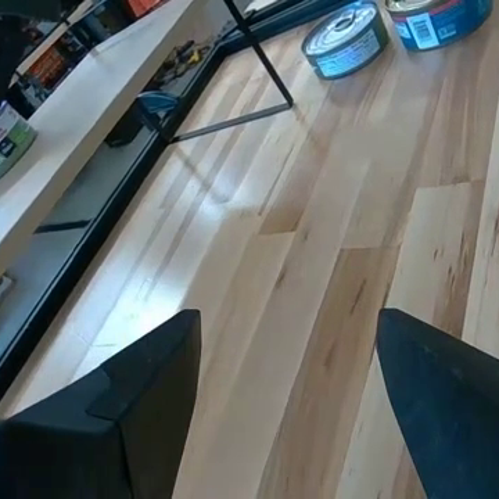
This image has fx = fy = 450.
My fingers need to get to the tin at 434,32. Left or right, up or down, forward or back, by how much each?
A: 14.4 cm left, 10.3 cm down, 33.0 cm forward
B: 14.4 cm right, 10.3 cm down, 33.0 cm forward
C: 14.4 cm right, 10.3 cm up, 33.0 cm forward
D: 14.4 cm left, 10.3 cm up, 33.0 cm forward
C
